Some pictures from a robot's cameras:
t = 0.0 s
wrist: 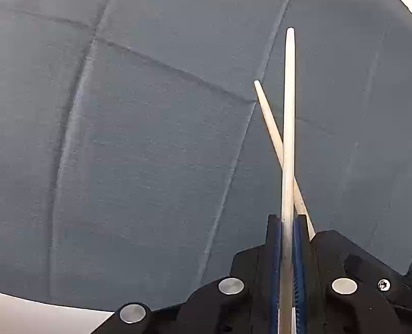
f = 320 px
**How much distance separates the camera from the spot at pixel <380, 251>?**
Roughly 57.9 cm.

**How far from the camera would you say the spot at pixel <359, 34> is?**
Roughly 42.3 cm.

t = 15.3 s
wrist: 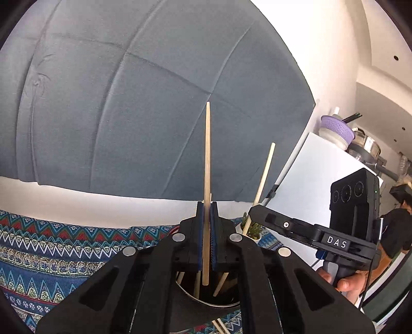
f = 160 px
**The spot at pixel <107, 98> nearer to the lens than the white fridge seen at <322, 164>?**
Yes.

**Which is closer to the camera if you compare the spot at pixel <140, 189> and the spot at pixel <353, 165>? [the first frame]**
The spot at pixel <140, 189>.

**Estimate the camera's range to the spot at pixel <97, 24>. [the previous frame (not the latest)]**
Roughly 28.6 cm.

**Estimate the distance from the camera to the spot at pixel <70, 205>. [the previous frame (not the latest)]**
Roughly 31.8 cm.

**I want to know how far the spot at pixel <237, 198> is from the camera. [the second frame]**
Roughly 64.5 cm.

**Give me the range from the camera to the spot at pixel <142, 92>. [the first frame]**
Roughly 32.2 cm.

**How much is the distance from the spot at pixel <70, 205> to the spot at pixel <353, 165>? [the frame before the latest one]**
Roughly 42.3 cm.

